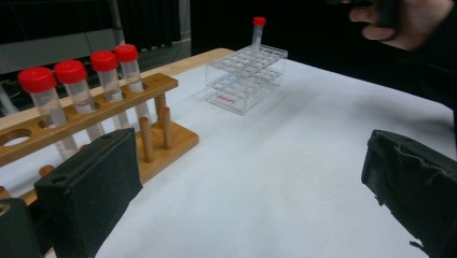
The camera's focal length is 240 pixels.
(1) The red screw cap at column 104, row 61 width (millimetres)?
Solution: 21 millimeters
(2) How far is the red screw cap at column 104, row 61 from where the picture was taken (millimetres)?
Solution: 208 millimeters
